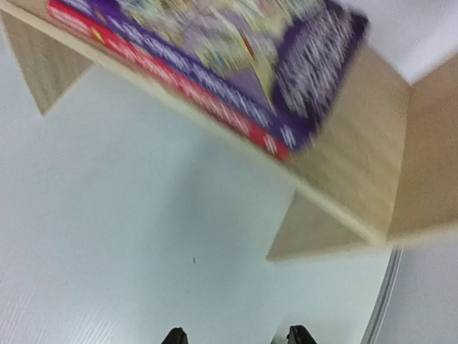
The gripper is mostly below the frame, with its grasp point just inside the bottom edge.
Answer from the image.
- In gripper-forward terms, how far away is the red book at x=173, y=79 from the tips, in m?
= 0.112
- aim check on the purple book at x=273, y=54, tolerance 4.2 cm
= nope
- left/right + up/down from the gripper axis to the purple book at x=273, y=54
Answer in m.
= right: 0.022; up: 0.094
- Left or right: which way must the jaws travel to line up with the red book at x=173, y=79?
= left
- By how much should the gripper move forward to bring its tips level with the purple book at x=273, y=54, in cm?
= 11.7
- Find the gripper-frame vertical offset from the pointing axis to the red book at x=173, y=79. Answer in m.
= up: 0.079
